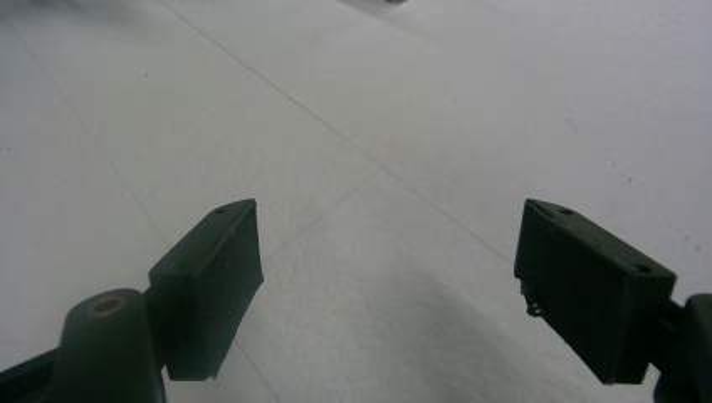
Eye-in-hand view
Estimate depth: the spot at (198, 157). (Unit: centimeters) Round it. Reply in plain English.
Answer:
The spot at (198, 157) sits 18 cm from the camera.
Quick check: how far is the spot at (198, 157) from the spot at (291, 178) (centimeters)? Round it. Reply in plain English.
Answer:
Straight-line distance, the spot at (198, 157) to the spot at (291, 178): 5 cm.
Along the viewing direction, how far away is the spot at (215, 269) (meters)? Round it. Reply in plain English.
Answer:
From the lens, the spot at (215, 269) is about 0.07 m away.
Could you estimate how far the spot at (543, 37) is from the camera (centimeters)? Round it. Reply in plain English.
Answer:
The spot at (543, 37) sits 23 cm from the camera.
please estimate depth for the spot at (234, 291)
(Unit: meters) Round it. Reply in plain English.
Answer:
The distance between the lens and the spot at (234, 291) is 0.08 m.
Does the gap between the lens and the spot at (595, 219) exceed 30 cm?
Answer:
no
